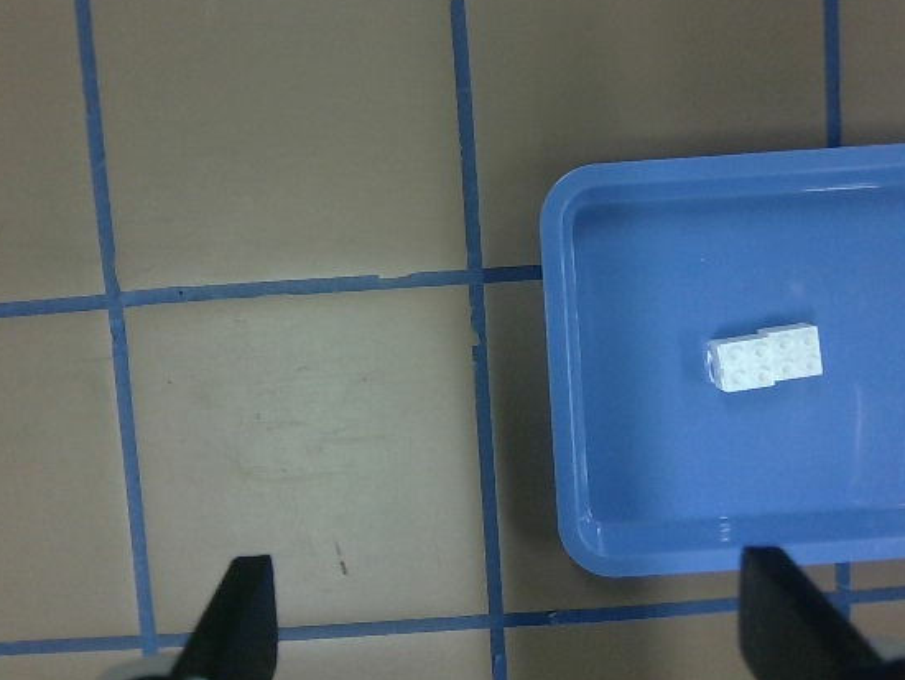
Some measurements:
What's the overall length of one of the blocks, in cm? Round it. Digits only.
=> 7
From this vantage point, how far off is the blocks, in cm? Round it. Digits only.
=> 49
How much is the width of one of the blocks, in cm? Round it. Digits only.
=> 4
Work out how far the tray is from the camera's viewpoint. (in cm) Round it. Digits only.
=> 52
